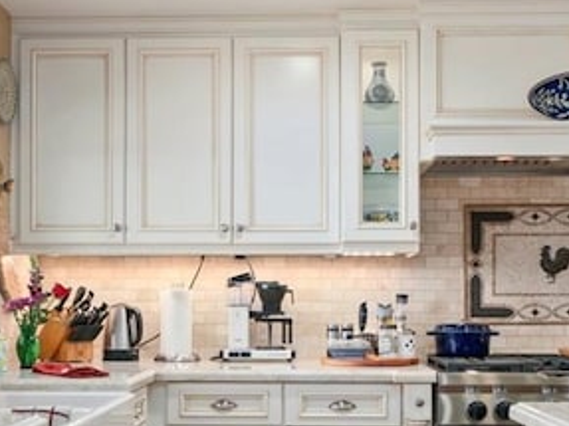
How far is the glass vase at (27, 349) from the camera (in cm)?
314.6
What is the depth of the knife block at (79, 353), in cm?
321.1
